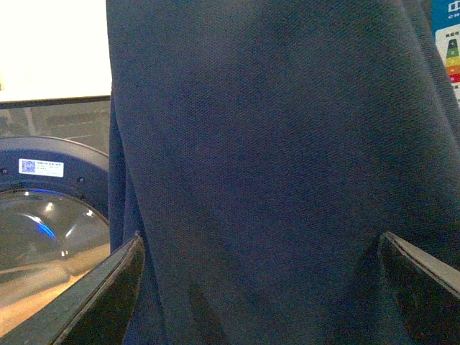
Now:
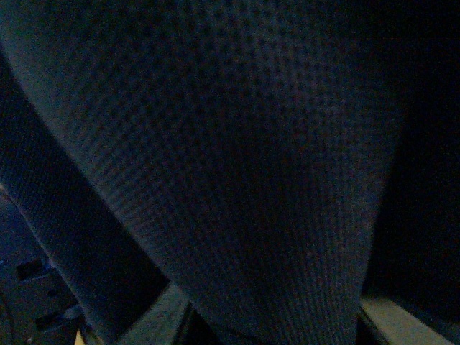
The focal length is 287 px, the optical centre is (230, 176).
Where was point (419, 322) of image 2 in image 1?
on the gripper
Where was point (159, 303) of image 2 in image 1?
on the gripper
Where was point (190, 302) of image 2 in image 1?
on the gripper
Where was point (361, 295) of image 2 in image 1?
on the gripper
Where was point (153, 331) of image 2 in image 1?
on the gripper
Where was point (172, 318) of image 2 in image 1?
on the gripper
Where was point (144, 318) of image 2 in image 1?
on the gripper
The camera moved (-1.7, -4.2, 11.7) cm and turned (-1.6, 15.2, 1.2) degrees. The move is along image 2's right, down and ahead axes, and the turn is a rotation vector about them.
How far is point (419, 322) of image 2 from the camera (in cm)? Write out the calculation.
Same point in image 1: it moves with the camera, so can't triangulate
Depth by eye ≈ 6.2 cm
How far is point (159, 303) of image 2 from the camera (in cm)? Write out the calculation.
Same point in image 1: it moves with the camera, so can't triangulate
Depth by eye ≈ 6.6 cm
